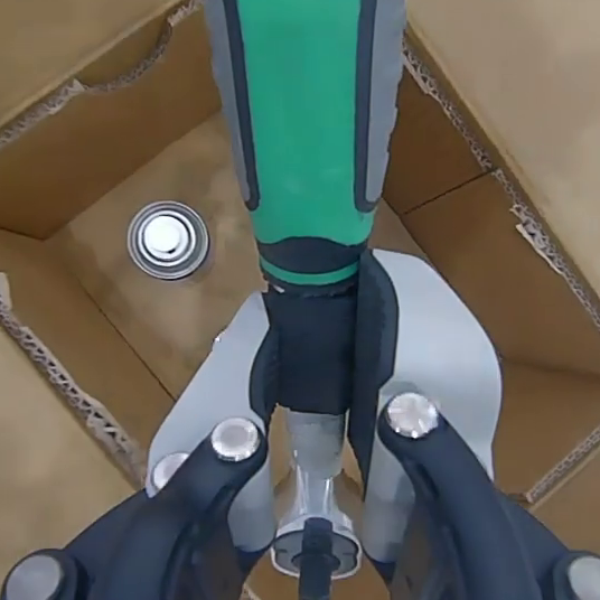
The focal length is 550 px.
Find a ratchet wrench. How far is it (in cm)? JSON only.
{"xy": [300, 13], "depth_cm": 7.2}
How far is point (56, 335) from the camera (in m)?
0.268
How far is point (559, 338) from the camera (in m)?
0.340
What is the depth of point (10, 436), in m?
0.229
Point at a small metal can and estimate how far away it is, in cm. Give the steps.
Position in the image: (167, 238)
Endpoints: (127, 241), (209, 241)
Size in pixels = 209 - 127 = 82 px
True size ≈ 4.4 cm
Distance from the camera = focal length · true size / size in pixels = 550 · 4.4 / 82 = 29.5 cm
